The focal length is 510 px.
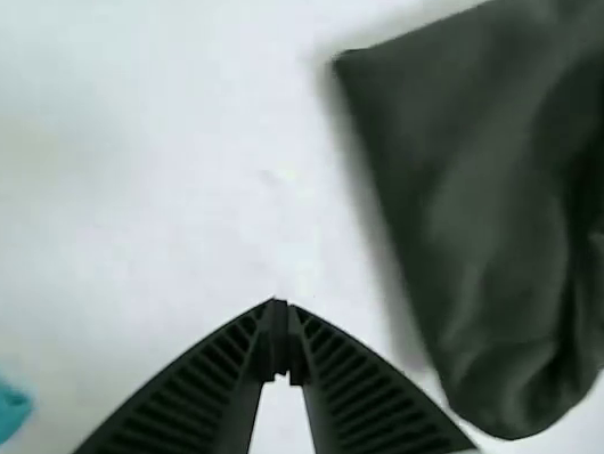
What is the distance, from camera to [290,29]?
0.635ft

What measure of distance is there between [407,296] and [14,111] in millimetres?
179

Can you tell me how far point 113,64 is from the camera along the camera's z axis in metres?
0.201

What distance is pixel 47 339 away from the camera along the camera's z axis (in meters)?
0.241

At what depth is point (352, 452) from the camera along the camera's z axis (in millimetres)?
81

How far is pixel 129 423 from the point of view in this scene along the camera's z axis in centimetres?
8.7

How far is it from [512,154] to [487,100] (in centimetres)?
2.4

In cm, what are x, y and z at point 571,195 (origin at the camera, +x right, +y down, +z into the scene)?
(11.1, -1.3, 21.2)

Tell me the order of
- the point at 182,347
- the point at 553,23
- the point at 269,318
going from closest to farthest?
the point at 269,318 < the point at 553,23 < the point at 182,347

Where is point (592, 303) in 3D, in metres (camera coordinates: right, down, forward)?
(0.127, 0.034, 0.222)

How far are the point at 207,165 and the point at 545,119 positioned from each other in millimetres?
135

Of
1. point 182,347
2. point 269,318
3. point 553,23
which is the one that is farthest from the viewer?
point 182,347

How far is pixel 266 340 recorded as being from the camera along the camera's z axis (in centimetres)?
11.4

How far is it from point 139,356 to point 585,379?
205mm

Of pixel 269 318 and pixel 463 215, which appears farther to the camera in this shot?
pixel 463 215

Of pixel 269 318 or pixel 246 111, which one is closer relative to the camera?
pixel 269 318

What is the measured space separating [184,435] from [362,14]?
0.159 m

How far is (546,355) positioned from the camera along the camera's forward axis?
9.06 inches

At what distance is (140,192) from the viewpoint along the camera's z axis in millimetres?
216

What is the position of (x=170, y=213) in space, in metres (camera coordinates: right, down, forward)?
(-0.056, -0.005, 0.219)

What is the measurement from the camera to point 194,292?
0.754 feet

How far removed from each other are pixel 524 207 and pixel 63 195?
19.2 centimetres
